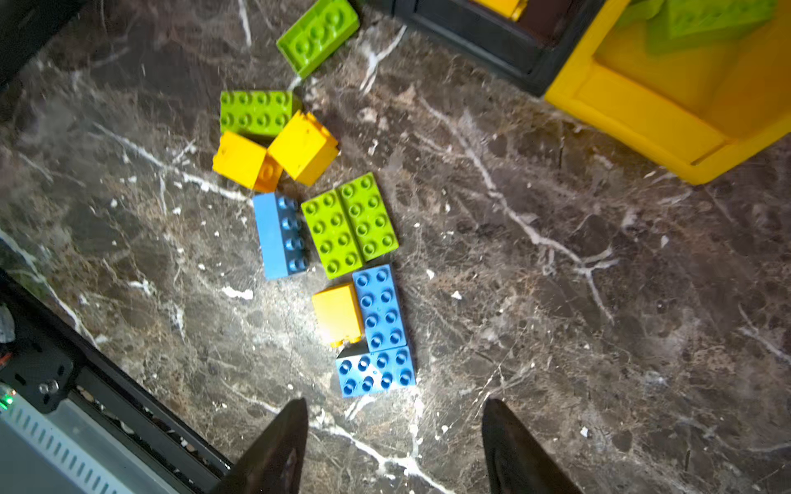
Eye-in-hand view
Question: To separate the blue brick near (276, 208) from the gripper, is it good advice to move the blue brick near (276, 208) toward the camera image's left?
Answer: yes

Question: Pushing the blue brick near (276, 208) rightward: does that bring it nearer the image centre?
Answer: yes

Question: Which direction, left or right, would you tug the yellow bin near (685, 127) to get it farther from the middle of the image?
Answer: right

